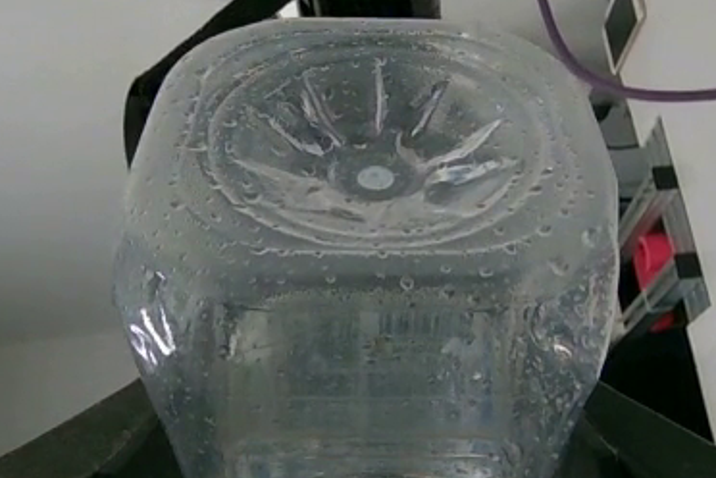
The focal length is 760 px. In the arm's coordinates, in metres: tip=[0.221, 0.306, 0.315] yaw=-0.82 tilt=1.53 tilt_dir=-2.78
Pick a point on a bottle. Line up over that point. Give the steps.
Bottle: at (366, 261)
Going straight down, the gripper lands: right of the picture
Error right in the picture ≈ -0.046 m
Error up in the picture ≈ 0.055 m
Picture right, in the arm's axes = (cos(yaw), sin(yaw)) = (cos(-0.82), sin(-0.82)) = (0.682, -0.731)
Picture up, in the arm's axes = (-sin(yaw), cos(yaw)) = (0.731, 0.682)
Move = error right × picture right + error up × picture up = -0.046 × (0.682, -0.731) + 0.055 × (0.731, 0.682) = (0.009, 0.071) m
Goal = tip + move = (0.221, 0.306) + (0.009, 0.071) = (0.230, 0.377) m
Distance to move = √(0.009² + 0.071²) = 0.072 m
Already lined up (within 0.02 m)? 0.072 ≥ 0.02, so no
